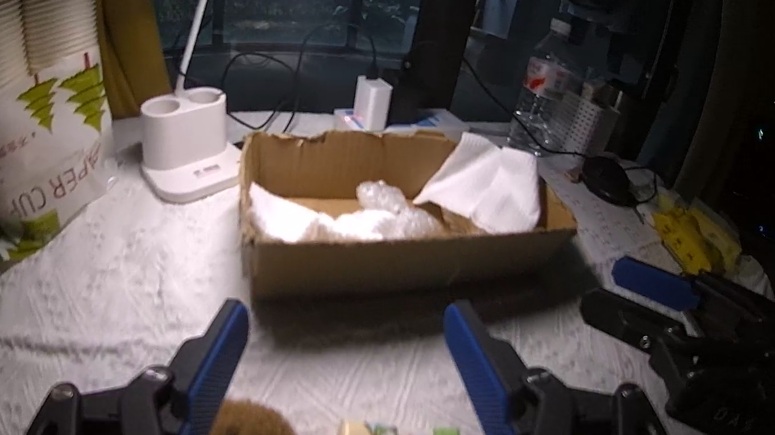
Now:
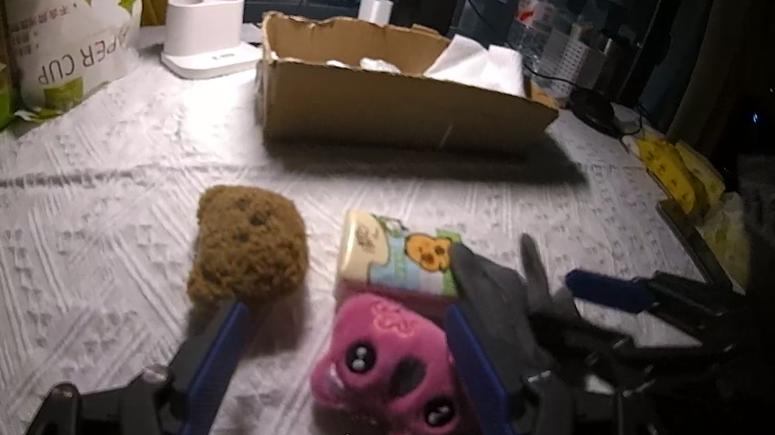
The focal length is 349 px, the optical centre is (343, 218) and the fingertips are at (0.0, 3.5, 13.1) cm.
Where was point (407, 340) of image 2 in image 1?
out of view
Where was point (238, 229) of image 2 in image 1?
out of view
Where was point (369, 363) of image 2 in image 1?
out of view
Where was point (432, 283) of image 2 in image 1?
out of view
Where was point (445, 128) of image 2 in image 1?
[451, 271]
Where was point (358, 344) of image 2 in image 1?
out of view
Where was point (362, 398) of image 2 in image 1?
out of view
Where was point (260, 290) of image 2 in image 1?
out of view
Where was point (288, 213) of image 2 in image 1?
out of view
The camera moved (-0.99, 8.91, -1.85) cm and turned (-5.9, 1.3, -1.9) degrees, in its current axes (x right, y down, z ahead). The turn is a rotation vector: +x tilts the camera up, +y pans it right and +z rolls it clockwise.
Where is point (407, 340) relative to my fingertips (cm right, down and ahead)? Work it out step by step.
In image 1: out of view, so can't triangulate
Depth ~ 12.4 cm
Right of the camera ~ 2.4 cm
Down from the camera ~ 4.6 cm
From the fingertips = (right, down, depth) - fingertips = (2.4, 4.6, 12.4) - (0.0, 3.5, 13.1) = (2.4, 1.1, -0.7) cm
Would closing now pinch that exact spot? maybe
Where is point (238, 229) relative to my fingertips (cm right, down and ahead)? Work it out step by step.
In image 1: out of view, so can't triangulate
Depth ~ 14.7 cm
Right of the camera ~ -4.6 cm
Down from the camera ~ 0.5 cm
From the fingertips = (right, down, depth) - fingertips = (-4.6, 0.5, 14.7) - (0.0, 3.5, 13.1) = (-4.6, -3.0, 1.6) cm
Would closing now pinch that exact spot? no
